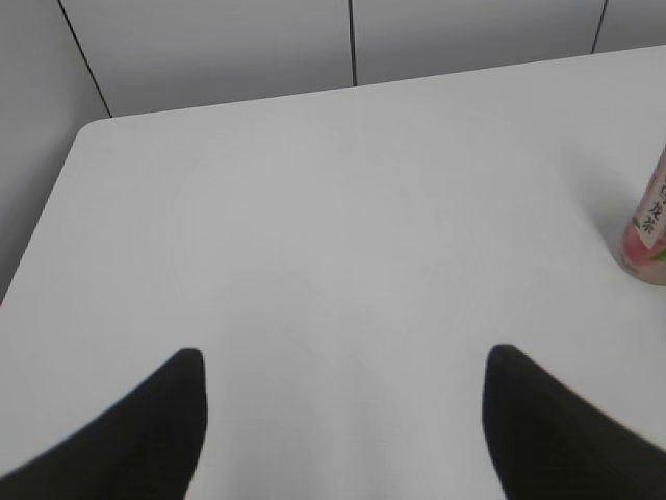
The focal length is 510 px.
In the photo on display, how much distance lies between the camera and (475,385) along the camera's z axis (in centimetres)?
38.9

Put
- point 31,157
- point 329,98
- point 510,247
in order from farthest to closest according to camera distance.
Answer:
point 329,98 → point 31,157 → point 510,247

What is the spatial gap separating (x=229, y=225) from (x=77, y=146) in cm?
27.9

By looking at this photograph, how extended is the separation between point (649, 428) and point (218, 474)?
30.0 cm

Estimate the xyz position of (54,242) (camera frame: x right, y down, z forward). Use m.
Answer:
(-0.292, 0.010, 0.543)

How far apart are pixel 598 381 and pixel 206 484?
0.29 meters

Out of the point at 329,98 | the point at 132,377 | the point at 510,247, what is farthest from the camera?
the point at 329,98

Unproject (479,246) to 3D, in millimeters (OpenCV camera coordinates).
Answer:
(141, 13, 491)

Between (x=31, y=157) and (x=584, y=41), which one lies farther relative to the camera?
(x=584, y=41)

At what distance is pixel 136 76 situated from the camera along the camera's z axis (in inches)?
29.90

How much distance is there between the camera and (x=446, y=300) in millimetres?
448

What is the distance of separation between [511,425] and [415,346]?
318mm

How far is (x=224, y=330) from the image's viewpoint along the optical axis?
44.4 cm

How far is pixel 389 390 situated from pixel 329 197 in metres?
0.24

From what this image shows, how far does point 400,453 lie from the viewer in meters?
0.36

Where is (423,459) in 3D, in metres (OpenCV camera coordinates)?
(0.062, 0.155, 0.353)

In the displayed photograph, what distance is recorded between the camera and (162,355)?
1.416 feet

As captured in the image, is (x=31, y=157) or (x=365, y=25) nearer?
(x=31, y=157)

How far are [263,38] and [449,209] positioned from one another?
395mm

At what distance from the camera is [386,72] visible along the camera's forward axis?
2.590 feet

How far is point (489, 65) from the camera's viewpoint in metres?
0.81

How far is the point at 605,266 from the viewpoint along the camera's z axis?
46.3 cm
